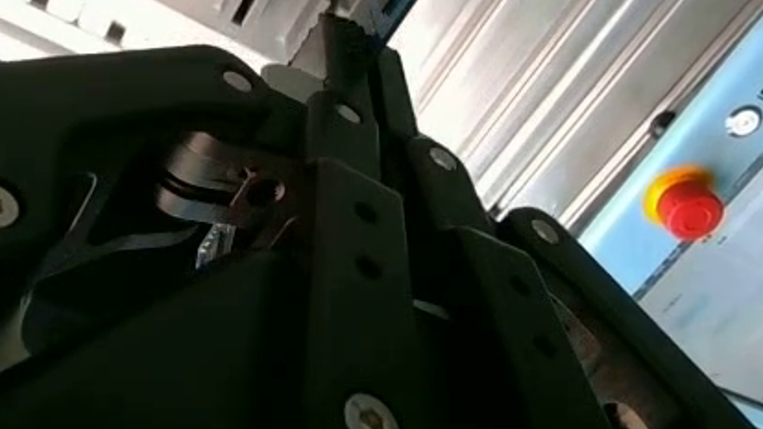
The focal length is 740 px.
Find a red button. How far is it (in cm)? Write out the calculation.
Pixel: (690, 206)
Endpoints: (668, 188), (711, 231)
Span in the image = sqrt((711 - 668)**2 + (231 - 188)**2) = 61 px
True span ~ 3.0 cm
Distance from the camera = focal length * true span / span in the image = 740 * 3.0 / 61 = 36.4 cm
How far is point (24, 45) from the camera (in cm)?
37.2
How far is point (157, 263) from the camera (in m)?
0.109
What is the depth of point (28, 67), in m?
0.098
